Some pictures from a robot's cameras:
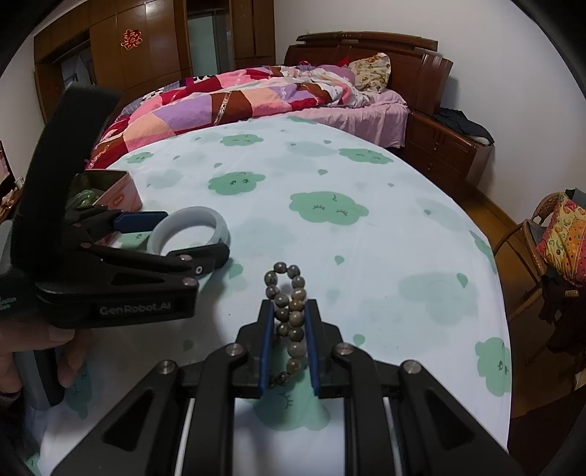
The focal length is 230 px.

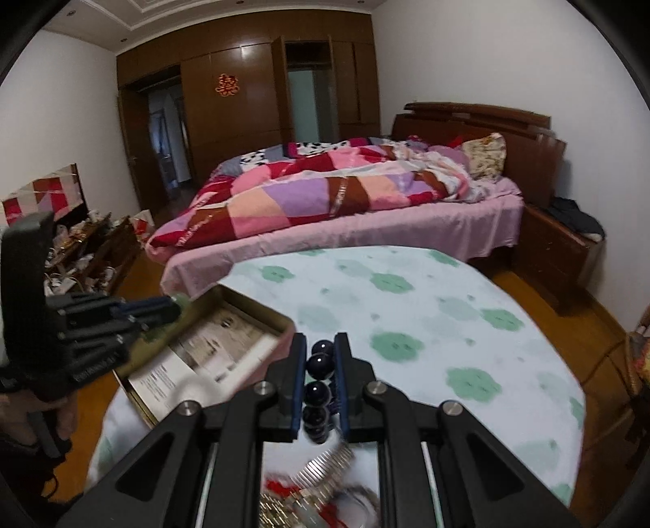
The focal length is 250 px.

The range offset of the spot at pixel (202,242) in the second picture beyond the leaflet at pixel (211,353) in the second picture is 22.5 inches.
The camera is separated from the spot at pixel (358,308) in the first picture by 5.2 inches.
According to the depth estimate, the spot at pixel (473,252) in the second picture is 43.6 inches from the camera.
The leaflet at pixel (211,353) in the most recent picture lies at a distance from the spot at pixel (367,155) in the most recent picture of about 51.6 inches.
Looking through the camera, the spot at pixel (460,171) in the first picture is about 37.5 inches away.
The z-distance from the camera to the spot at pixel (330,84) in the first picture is 40.0 inches.
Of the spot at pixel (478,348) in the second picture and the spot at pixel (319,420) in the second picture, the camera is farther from the spot at pixel (478,348) in the second picture.
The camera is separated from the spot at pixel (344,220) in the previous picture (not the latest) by 7.3 inches.
